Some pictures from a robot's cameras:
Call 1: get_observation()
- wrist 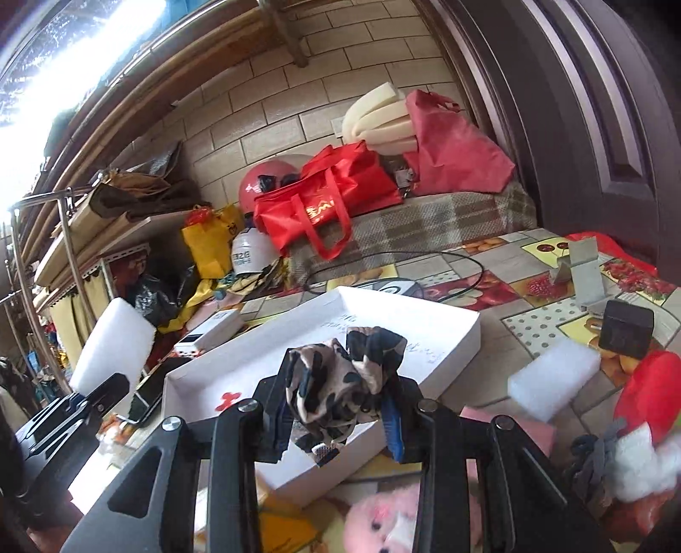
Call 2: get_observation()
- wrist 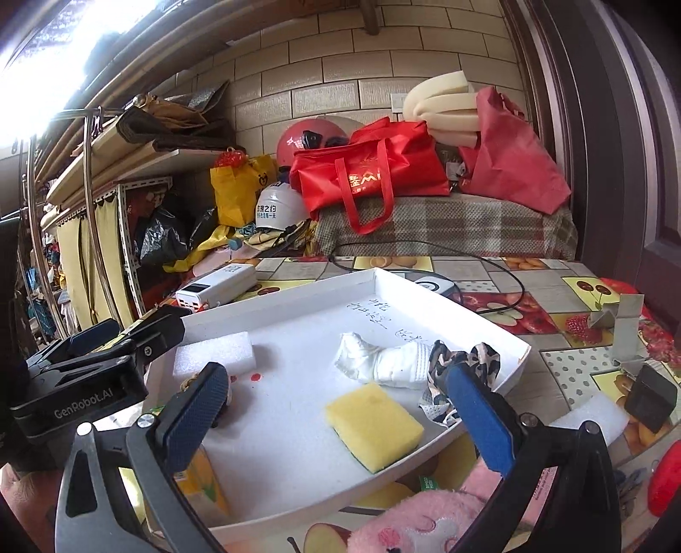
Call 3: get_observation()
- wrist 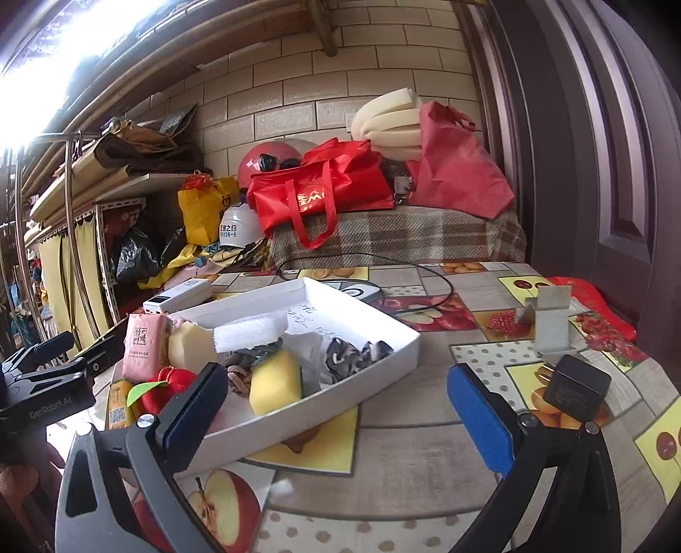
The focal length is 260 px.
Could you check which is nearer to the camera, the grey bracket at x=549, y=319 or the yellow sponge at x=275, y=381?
the yellow sponge
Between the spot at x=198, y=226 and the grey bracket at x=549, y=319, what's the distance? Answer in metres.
0.998 m
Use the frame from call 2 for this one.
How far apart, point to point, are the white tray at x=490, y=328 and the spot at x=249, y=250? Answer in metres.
0.734 m
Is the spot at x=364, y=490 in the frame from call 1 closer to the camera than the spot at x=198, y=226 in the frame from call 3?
yes
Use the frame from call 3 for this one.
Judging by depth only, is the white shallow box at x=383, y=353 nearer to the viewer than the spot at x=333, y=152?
yes
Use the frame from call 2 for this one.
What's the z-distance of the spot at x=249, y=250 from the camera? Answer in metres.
0.795 m
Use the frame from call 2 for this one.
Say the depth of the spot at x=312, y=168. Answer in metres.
0.637 m
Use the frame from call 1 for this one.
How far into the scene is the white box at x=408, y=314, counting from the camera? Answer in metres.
0.311 m
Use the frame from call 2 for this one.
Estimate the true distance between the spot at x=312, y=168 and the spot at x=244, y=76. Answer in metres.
0.741 m
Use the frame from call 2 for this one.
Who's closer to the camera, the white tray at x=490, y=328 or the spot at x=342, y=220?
the white tray at x=490, y=328
